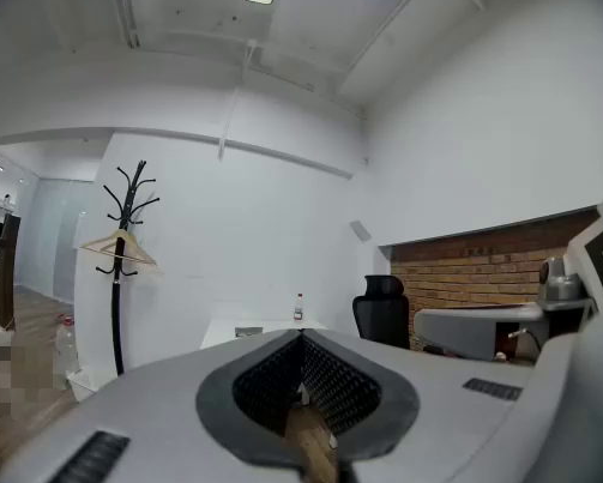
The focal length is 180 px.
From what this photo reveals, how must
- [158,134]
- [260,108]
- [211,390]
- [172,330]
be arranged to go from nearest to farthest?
[211,390]
[172,330]
[158,134]
[260,108]

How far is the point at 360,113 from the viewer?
1.989 meters

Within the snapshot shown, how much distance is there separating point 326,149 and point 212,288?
5.493 ft

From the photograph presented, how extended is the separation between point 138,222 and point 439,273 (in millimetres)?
2265

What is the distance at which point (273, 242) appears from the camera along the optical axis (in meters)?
1.473

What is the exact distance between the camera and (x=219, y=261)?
1.302 meters

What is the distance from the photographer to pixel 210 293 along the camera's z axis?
124.4 cm

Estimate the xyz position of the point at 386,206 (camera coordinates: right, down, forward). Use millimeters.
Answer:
(803, -325, 1596)

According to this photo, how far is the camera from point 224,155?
1.421 meters

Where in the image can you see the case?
[249, 331]

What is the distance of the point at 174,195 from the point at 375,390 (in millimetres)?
1622

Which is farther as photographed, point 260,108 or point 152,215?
point 260,108

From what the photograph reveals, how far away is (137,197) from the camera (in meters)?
1.122

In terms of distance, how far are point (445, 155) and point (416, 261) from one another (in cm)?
89.2

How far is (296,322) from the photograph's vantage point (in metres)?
1.353

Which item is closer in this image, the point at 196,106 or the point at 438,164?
the point at 438,164

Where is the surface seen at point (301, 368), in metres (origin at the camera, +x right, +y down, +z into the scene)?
(0.000, 0.079, 0.099)

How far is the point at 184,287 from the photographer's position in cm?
118.2
